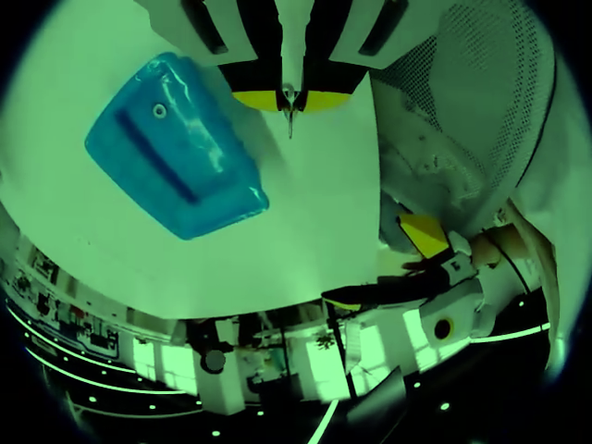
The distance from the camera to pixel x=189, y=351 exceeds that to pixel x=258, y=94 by three thousand ninety-five millimetres.
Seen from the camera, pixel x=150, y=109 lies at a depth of one hundred thirty-five millimetres.
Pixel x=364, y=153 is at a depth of two hundred twenty-six millimetres.
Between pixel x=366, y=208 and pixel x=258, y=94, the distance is two hundred seventy-five millimetres.
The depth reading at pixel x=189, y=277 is four hundred seven millimetres.
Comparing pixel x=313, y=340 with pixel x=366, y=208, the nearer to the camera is pixel x=366, y=208.
